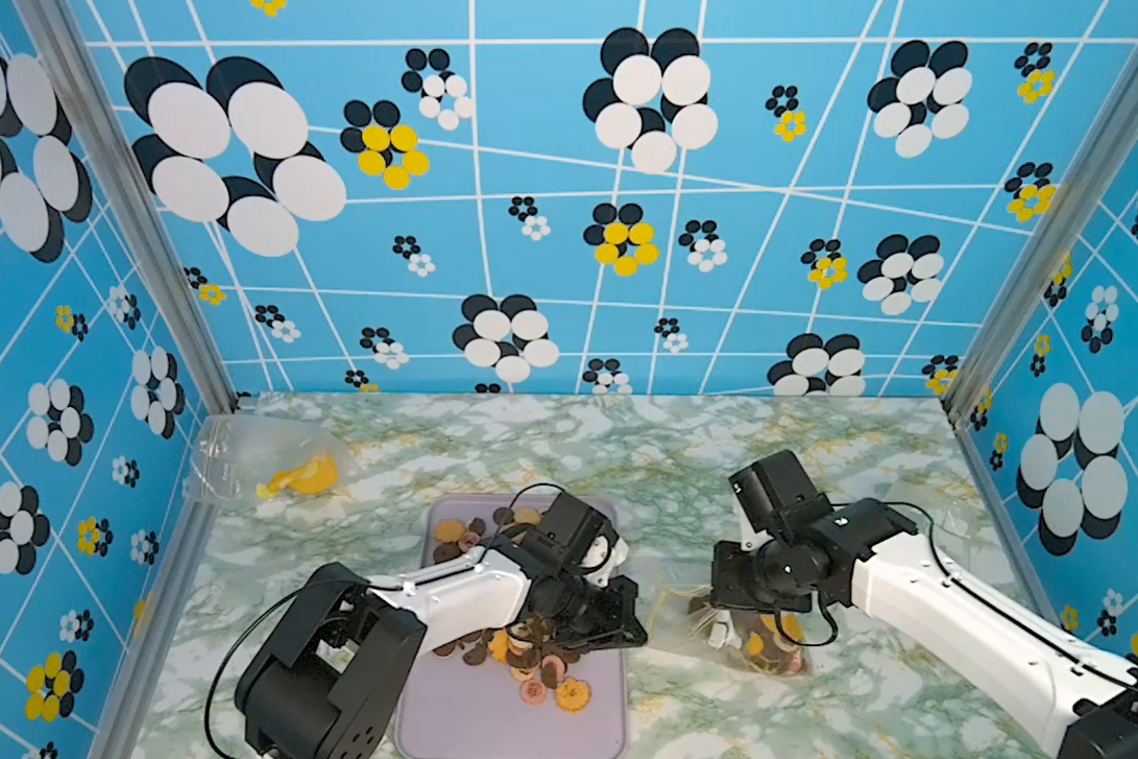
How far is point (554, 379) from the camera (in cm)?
123.8
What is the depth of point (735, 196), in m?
1.01
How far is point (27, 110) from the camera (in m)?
0.79
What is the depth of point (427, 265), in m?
1.09
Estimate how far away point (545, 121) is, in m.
0.93
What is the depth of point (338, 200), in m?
1.01
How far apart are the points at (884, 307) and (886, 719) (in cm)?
58.7
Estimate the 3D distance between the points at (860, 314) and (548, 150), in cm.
52.1
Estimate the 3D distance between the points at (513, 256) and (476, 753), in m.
0.65
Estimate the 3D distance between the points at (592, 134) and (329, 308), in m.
0.46
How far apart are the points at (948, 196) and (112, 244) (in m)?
1.07
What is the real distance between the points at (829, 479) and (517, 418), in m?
0.48
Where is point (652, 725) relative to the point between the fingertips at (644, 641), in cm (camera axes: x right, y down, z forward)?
0.8, 9.6, -1.0
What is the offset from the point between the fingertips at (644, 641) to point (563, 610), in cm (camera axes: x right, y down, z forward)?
-9.8, -5.6, -10.6
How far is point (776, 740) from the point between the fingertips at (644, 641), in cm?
18.9
